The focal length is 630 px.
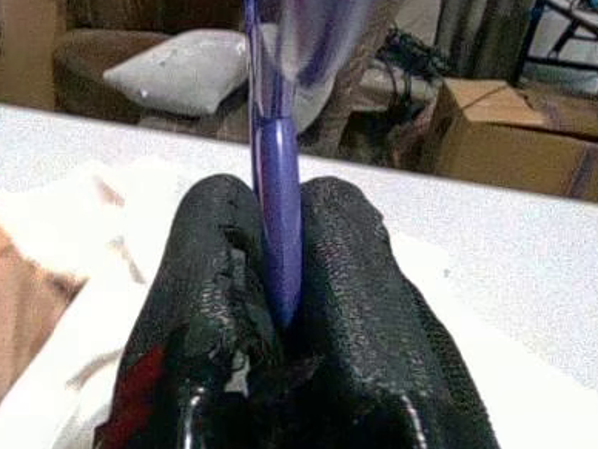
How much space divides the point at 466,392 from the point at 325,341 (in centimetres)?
1.4

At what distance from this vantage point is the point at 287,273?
72mm

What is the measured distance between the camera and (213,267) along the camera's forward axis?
0.070 m

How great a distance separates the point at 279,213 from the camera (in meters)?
0.076

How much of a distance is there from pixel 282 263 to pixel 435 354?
0.74 inches

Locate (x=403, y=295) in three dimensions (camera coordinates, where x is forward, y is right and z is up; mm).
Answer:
(72, 11, -8)

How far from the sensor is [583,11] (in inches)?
60.60

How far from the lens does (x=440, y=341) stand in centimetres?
6.9

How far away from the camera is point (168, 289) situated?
68mm

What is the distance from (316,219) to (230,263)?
0.047ft

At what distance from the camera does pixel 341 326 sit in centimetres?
6.6

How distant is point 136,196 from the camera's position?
313mm

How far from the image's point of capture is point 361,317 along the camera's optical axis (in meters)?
0.067

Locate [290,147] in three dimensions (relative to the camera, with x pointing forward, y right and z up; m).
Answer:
(0.079, -0.001, 0.010)

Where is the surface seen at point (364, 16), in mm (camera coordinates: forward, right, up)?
(68, 7, 23)

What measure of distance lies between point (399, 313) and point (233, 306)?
18 millimetres
